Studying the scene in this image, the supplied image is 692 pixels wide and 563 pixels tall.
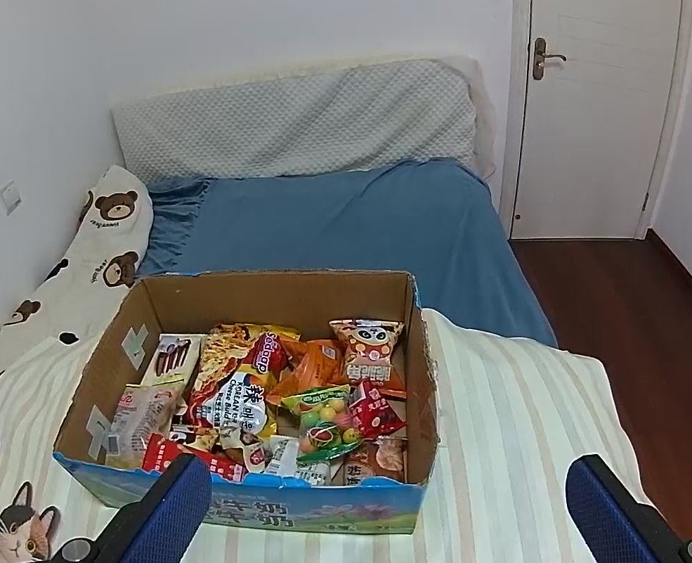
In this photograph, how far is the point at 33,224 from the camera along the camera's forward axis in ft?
3.800

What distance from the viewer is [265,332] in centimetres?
49.8

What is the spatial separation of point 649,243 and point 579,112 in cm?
88.5

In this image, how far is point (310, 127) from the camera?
1632 millimetres

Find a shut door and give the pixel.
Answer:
(601,45)

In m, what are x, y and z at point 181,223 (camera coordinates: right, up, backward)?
(-0.605, 0.221, -1.506)

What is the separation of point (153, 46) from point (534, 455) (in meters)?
1.873

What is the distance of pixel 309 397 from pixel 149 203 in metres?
1.396

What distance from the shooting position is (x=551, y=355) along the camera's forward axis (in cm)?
51.9

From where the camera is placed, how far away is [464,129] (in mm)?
1631

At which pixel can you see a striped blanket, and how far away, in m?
[501, 418], 0.419 m

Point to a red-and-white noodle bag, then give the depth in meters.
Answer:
(239,400), 0.418 meters

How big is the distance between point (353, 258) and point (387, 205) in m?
0.302

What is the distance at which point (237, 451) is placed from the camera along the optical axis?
14.32 inches

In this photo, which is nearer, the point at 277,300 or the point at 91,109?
the point at 277,300

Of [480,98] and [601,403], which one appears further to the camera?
[480,98]

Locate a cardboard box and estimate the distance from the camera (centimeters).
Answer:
(108, 363), 40.8 centimeters

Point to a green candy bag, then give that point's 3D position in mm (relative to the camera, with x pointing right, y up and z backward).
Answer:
(323,418), at (-22, -127, -390)

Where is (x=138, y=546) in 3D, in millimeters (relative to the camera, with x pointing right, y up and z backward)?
(-45, -53, -71)

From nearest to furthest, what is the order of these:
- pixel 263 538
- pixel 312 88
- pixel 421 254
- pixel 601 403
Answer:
pixel 263 538, pixel 601 403, pixel 421 254, pixel 312 88

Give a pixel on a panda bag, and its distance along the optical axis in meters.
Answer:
[369,348], 0.448 meters

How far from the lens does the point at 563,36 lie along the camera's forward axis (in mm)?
1405

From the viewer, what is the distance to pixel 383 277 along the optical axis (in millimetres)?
460
